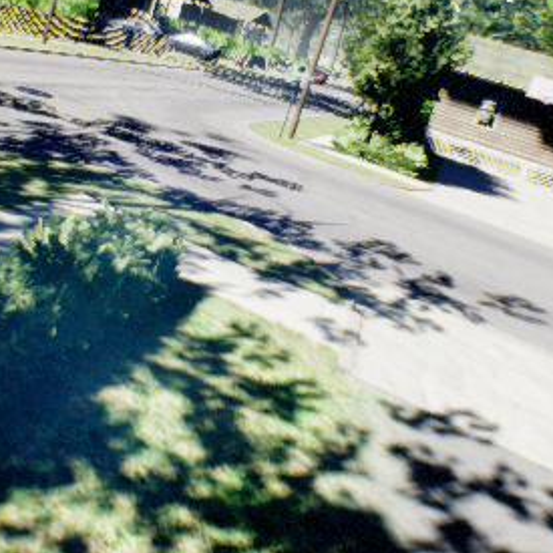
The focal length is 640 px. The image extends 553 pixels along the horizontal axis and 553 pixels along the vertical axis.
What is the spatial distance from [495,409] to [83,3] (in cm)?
3041

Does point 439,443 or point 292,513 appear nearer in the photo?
point 292,513

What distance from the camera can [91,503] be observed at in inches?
174

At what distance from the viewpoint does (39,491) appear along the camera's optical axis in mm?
4340

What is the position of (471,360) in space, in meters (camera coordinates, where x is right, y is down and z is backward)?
(2.39, 0.95, -8.69)

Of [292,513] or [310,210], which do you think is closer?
[292,513]

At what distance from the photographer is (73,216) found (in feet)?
20.3

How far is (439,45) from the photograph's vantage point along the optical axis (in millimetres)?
21065

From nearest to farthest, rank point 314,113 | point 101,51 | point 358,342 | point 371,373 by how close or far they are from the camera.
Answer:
1. point 371,373
2. point 358,342
3. point 101,51
4. point 314,113

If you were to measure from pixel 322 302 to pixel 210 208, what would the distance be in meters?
3.19

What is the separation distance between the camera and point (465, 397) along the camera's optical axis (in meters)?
7.75

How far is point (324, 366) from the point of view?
7.24 m

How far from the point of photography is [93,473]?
466 cm

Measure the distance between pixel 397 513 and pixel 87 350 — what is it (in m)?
2.85

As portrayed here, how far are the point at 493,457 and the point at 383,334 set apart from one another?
82.0 inches

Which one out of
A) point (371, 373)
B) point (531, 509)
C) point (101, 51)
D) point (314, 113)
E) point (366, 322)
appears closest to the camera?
point (531, 509)

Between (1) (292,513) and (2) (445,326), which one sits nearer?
(1) (292,513)

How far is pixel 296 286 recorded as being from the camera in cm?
890

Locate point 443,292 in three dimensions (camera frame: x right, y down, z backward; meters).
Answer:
(2.70, 0.16, -11.15)

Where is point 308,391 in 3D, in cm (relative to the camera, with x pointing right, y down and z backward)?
(29, 104, -671)

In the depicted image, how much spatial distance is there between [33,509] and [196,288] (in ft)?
12.4

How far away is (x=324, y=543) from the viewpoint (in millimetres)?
4911

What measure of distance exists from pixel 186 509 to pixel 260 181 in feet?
34.4
